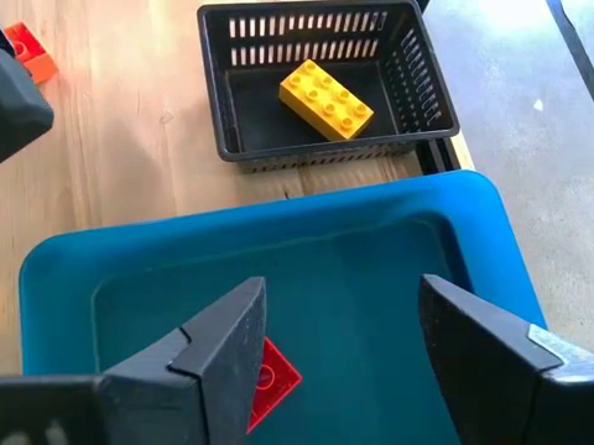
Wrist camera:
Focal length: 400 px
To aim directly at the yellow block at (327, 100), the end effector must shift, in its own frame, up.
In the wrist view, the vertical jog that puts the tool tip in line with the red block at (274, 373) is 10.6 centimetres down.
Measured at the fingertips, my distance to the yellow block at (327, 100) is 21.9 centimetres.
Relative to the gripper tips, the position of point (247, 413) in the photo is lower.
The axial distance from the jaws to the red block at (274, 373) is 9.0 centimetres.
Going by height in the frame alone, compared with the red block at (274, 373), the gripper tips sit higher.
